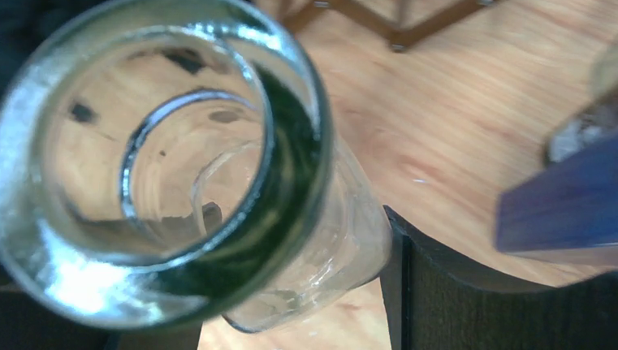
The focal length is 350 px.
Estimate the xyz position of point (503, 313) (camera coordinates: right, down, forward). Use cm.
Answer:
(2.8, 2.0, 5.0)

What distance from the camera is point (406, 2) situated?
41.6 centimetres

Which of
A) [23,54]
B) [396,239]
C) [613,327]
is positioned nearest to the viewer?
[613,327]

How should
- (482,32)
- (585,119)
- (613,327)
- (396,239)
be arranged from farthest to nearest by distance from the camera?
(482,32)
(585,119)
(396,239)
(613,327)

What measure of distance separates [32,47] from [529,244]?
2.236 ft

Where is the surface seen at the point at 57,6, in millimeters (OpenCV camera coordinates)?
(-354, -237, 482)

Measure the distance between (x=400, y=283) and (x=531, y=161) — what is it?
1.036 feet

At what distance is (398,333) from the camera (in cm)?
10.7

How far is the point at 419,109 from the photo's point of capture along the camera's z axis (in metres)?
0.384

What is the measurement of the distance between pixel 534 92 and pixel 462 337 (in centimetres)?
38.3

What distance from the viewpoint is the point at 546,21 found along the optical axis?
1.230 ft

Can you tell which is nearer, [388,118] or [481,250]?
[481,250]

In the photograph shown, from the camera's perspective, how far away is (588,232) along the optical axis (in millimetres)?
172

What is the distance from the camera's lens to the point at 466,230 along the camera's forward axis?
346 millimetres

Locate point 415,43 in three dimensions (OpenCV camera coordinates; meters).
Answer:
(0.119, -0.147, 0.386)

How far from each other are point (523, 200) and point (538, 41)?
0.209 m

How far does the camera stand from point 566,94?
0.353m

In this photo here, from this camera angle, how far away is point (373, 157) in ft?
1.259

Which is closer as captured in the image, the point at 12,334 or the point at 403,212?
the point at 12,334

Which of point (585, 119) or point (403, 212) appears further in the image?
point (403, 212)

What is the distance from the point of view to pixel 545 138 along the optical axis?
34.9 cm

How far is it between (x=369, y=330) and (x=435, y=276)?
300 millimetres

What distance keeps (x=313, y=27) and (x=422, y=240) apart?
1.296 feet
